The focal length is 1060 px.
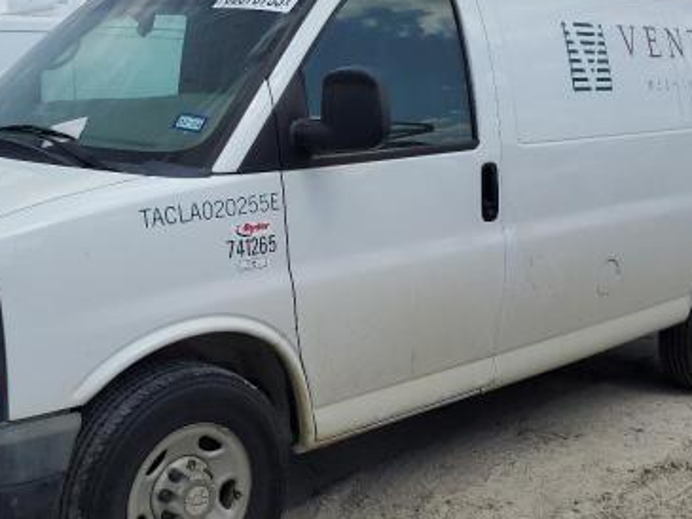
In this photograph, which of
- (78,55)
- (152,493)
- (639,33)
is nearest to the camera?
(152,493)

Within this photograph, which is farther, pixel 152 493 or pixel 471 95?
pixel 471 95

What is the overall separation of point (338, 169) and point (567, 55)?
1.47m

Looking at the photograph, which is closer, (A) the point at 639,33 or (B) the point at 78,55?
(B) the point at 78,55

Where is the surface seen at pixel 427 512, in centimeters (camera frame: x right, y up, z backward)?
(32, -100, -422)

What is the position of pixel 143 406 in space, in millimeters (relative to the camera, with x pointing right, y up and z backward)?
(-594, -430, -3067)

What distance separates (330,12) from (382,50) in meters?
0.29

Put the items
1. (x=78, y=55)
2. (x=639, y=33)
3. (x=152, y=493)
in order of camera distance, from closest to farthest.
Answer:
(x=152, y=493), (x=78, y=55), (x=639, y=33)

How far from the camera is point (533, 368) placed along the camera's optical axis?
15.0 feet

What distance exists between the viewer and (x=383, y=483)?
4.48 metres

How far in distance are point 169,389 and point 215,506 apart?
49 cm

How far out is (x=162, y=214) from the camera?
311cm

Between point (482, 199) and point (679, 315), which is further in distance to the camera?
point (679, 315)

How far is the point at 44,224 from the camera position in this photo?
288 cm

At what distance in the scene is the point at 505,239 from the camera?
13.8ft

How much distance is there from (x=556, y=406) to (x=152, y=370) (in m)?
2.98

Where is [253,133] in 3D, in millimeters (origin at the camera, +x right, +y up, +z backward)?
(-298, 404, -3377)

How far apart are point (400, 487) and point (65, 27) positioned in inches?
94.0

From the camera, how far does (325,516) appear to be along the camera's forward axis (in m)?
4.16

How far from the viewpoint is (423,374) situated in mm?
4033

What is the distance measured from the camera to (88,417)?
3.05 metres

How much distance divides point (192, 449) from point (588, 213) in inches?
85.4

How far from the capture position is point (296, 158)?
3467 mm
